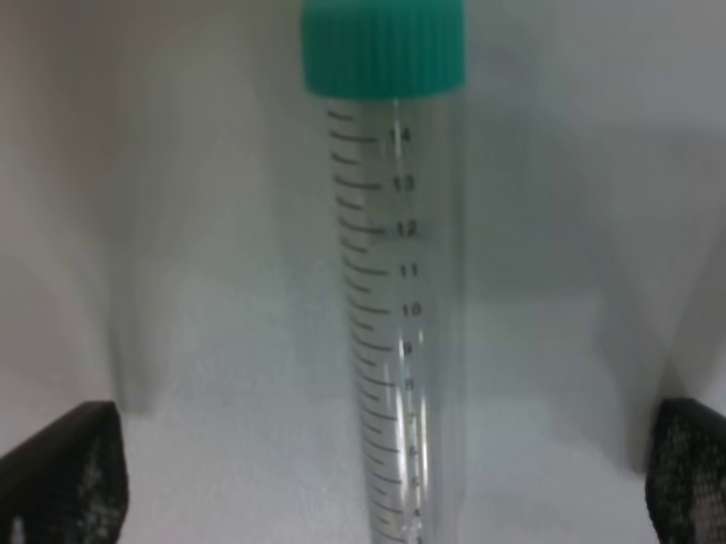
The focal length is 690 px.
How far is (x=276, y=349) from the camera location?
0.126 meters

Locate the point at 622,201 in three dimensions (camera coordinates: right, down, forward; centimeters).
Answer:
(4.1, -1.1, 11.0)

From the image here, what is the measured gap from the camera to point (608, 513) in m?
0.135

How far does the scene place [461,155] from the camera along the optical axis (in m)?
0.109

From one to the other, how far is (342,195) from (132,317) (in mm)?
46

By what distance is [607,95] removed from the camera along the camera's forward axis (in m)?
0.104

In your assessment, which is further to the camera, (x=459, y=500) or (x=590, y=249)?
(x=459, y=500)

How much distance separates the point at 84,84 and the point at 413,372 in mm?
73

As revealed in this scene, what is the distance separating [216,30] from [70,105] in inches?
1.07

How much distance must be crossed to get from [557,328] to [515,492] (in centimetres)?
3.6

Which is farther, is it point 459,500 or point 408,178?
point 459,500

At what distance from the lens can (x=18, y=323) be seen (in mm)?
129

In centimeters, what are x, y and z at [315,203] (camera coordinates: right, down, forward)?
(-0.8, -1.2, 11.4)

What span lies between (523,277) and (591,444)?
0.121 ft

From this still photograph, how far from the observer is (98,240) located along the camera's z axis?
12.1cm

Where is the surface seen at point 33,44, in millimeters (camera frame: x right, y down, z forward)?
(-51, -35, 108)

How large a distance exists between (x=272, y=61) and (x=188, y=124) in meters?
0.017

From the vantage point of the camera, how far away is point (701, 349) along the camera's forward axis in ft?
0.392

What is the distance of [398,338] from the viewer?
0.123 metres

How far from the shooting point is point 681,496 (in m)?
0.109
